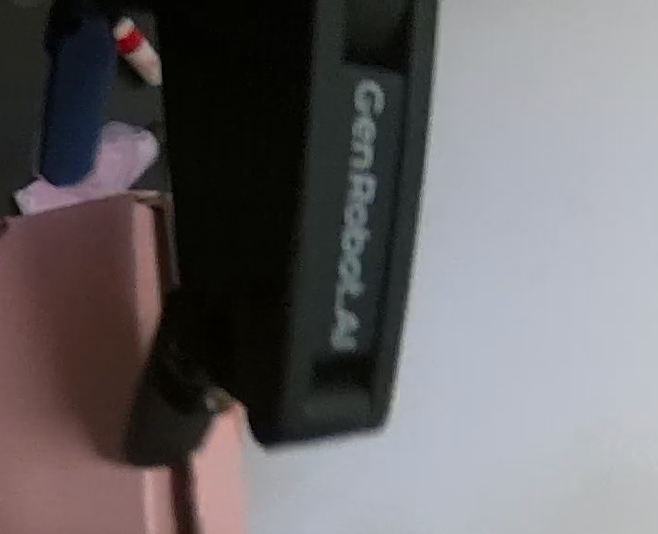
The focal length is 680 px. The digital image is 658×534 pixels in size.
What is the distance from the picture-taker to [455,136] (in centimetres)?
57.1

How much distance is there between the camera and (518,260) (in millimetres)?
511

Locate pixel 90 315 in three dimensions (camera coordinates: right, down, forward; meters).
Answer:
(-0.055, 0.010, 0.152)

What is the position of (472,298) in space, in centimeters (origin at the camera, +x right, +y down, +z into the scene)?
(10.7, 2.1, 50.5)

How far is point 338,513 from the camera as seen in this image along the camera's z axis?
454 mm

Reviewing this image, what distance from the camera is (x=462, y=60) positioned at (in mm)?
605

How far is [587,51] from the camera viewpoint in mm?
584

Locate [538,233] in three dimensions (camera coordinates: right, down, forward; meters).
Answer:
(0.162, -0.031, 0.518)

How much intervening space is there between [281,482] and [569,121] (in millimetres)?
379

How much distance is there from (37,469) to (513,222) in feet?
1.450

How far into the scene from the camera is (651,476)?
42.2 centimetres

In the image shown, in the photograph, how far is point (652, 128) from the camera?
1.764 feet

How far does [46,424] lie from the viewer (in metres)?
0.150

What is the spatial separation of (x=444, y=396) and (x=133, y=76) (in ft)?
0.991

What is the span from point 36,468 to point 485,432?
365mm

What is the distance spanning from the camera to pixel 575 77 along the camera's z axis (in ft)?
1.883

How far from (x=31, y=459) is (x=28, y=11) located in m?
0.271
